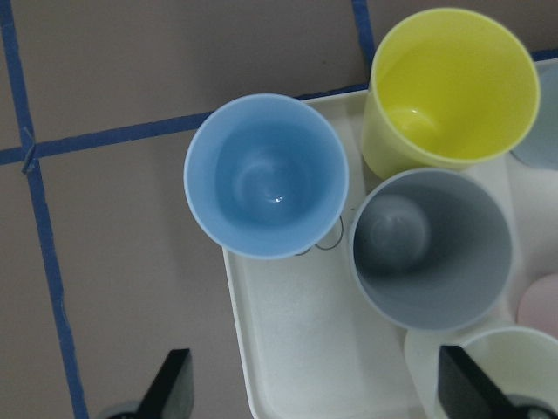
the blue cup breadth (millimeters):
75
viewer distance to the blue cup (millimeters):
263
